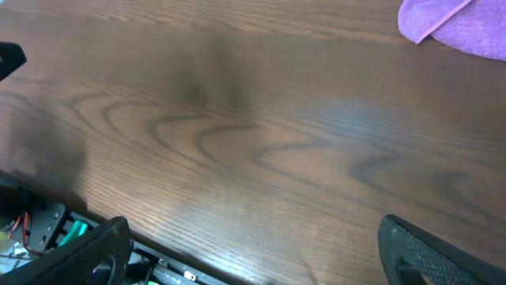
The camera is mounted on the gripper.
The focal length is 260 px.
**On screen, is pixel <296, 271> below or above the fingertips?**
below

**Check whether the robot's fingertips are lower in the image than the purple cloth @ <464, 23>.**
yes

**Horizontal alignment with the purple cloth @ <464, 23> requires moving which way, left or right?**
right

